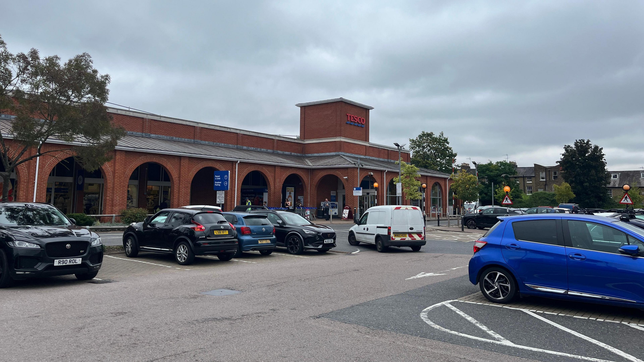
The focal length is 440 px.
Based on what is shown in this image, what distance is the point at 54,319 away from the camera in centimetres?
603

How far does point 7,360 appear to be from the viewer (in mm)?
4336

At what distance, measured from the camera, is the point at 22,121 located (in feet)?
43.1

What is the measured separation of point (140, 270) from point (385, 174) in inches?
1319

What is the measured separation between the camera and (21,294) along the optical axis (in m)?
7.74

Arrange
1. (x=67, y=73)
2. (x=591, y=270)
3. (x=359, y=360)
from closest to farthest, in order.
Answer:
(x=359, y=360), (x=591, y=270), (x=67, y=73)

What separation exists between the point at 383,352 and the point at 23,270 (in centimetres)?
696

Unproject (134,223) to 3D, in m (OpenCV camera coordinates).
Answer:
(-5.81, 1.31, 13.53)

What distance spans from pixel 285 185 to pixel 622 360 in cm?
3819

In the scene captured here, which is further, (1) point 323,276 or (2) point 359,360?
(1) point 323,276

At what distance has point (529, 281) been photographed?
7.06 meters

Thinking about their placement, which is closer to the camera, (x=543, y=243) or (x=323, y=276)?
(x=543, y=243)

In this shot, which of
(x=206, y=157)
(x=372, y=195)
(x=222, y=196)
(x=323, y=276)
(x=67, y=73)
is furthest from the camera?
(x=372, y=195)

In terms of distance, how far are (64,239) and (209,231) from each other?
158 inches

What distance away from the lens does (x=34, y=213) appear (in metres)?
9.46

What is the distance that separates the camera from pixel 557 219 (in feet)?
23.3

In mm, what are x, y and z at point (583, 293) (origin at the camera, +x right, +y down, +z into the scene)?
(3918, 1682, 6547)

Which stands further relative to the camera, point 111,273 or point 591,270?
point 111,273

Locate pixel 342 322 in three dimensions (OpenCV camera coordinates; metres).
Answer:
(0.28, 1.96, 6.06)

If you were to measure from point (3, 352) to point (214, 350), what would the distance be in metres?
2.18

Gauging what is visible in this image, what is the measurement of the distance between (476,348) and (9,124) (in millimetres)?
26182

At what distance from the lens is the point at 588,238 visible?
6645 millimetres

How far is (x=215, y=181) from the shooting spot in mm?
23109
